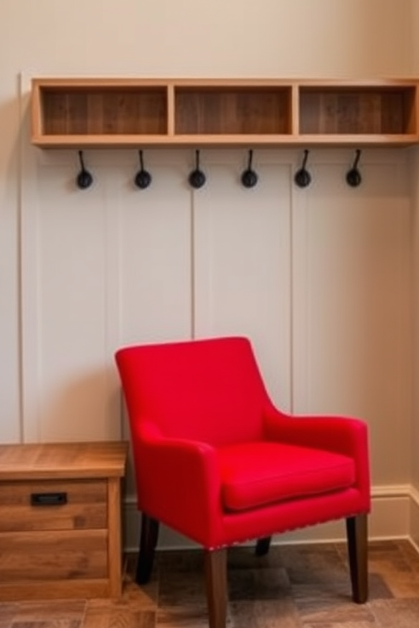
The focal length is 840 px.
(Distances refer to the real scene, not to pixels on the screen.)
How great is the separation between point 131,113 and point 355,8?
101cm

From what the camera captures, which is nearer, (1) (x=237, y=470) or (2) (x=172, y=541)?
(1) (x=237, y=470)

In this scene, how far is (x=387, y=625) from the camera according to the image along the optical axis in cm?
275

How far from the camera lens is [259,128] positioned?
332 cm

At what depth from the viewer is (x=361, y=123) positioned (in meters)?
3.34

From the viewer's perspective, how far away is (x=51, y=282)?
3.38 m

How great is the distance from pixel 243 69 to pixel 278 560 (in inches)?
76.2

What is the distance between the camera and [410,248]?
340 cm

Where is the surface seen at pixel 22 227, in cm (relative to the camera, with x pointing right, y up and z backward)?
(-73, 34, -336)

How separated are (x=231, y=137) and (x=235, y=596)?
164 cm

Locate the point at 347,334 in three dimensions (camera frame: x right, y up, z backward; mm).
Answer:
(565, -84, -3445)

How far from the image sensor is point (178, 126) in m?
3.32

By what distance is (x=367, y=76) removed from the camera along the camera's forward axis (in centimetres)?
334

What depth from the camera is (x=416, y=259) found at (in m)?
3.32

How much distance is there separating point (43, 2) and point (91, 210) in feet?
2.73

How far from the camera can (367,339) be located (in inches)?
136

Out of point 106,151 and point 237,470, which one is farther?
point 106,151

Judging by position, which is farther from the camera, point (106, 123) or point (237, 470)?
point (106, 123)

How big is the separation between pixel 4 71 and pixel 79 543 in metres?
1.79

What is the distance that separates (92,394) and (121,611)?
0.85m

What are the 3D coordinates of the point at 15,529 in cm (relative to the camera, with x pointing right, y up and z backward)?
(-66, -74, -304)
